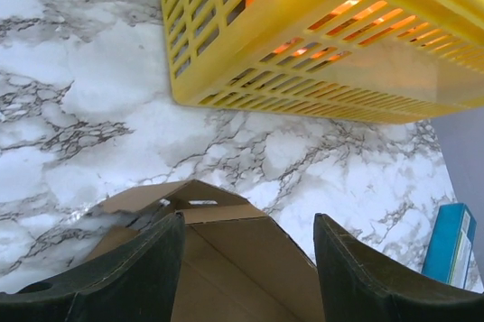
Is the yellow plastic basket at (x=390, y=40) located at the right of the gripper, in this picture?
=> Yes
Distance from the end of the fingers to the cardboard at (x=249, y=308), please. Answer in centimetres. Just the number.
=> 20.9
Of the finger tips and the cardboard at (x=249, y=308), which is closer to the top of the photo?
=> The finger tips
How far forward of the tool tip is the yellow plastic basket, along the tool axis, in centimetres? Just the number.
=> 12.6
